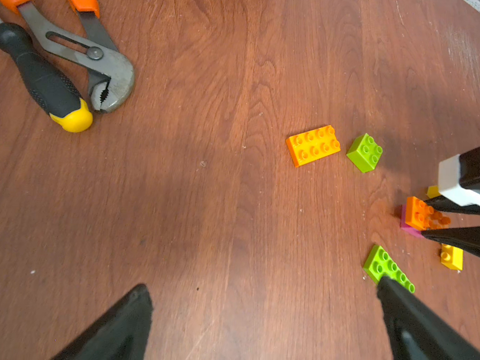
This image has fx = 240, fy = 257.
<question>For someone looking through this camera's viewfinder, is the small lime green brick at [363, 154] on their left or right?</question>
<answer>right</answer>
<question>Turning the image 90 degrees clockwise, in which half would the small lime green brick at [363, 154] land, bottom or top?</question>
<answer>bottom</answer>
